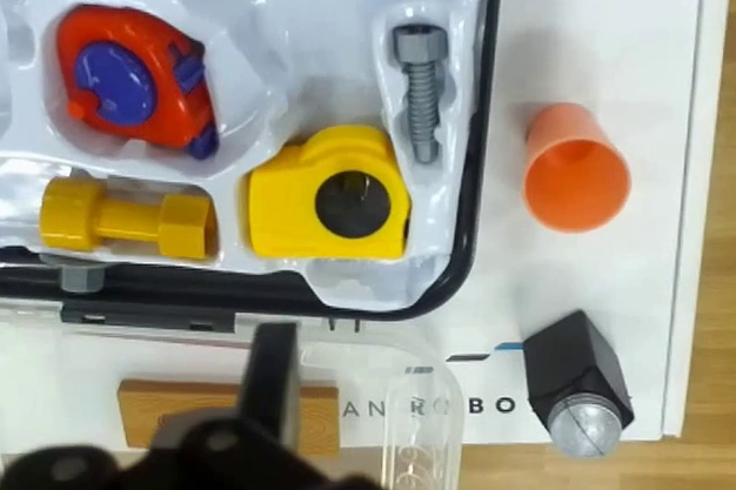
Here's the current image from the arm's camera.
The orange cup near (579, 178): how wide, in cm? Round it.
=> 4 centimetres
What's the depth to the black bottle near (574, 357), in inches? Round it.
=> 15 inches
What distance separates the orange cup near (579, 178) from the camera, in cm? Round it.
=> 34 centimetres
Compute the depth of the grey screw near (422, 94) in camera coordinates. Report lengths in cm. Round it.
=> 32 centimetres
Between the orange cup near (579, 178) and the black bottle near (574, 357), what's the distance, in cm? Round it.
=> 9 centimetres
